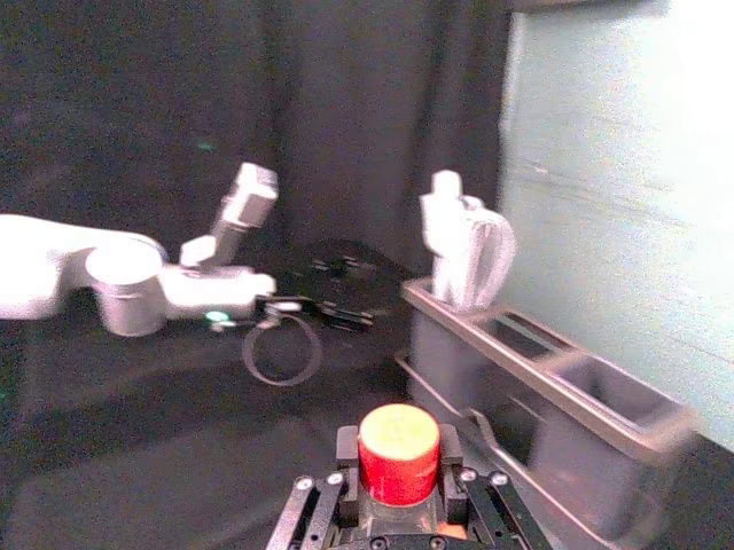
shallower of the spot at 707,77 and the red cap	red cap
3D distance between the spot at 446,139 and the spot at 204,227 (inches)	20.9
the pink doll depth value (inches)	Not visible.
